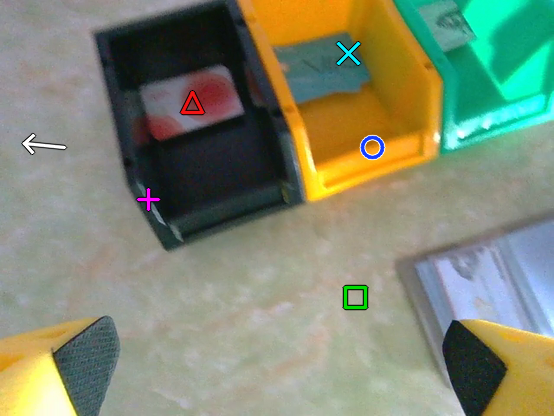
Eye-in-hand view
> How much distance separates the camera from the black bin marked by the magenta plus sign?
Around 24.1 cm.
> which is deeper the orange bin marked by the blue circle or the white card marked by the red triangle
The white card.
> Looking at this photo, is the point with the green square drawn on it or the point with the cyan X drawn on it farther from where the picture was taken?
The point with the cyan X drawn on it.
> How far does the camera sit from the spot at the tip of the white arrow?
Around 33.1 cm.
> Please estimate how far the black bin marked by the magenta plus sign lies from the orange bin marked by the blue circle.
Around 17.7 cm.
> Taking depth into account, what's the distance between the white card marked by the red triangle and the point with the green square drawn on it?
Around 23.2 cm.
